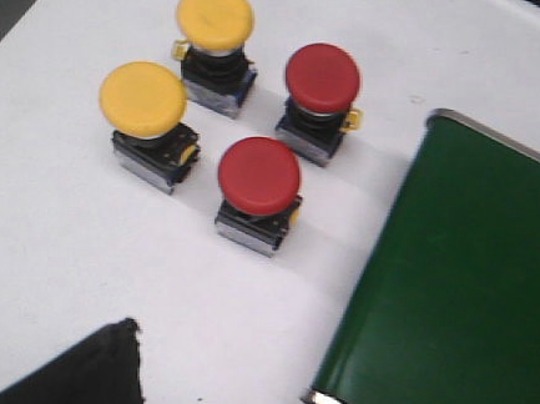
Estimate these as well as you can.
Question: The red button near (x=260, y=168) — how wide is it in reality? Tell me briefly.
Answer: Somewhere near 3.6 cm.

